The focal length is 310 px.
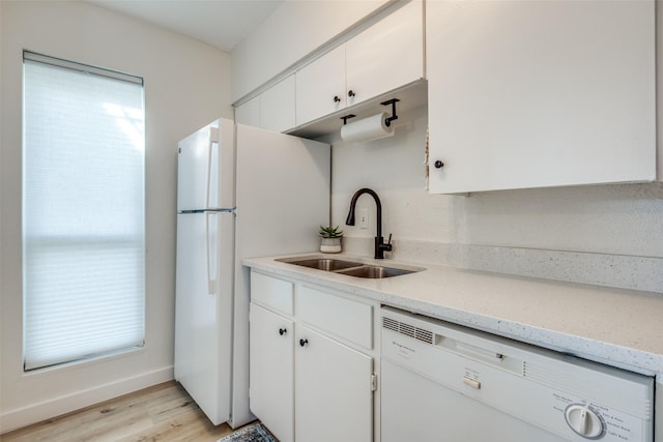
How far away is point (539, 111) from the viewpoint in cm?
95

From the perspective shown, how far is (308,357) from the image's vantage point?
1.33 m

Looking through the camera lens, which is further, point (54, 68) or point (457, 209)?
point (54, 68)

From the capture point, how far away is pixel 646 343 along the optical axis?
57cm

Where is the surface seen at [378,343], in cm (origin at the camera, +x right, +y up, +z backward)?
(16, -41, -104)

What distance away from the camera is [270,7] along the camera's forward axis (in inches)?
80.1

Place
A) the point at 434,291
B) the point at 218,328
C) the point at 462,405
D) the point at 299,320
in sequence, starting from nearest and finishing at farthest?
the point at 462,405 → the point at 434,291 → the point at 299,320 → the point at 218,328

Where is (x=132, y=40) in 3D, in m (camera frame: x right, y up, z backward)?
(-1.35, 1.22, -2.12)

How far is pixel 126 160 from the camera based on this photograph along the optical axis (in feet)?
6.87

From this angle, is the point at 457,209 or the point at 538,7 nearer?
the point at 538,7

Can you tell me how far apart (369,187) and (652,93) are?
126 cm

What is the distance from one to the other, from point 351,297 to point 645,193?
1.00 meters

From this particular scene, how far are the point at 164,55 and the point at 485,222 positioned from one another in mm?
2397

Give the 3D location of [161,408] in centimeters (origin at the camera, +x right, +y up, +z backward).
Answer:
(-105, -115, -192)

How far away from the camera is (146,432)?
1696mm

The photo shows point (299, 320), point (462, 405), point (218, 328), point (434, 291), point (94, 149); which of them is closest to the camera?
point (462, 405)

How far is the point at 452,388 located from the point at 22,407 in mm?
2338

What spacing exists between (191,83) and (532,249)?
8.11ft

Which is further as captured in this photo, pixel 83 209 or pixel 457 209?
pixel 83 209

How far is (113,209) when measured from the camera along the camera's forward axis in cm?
205

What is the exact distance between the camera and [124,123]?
6.86ft

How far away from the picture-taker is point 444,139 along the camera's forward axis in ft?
3.83

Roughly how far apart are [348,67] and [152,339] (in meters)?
2.17
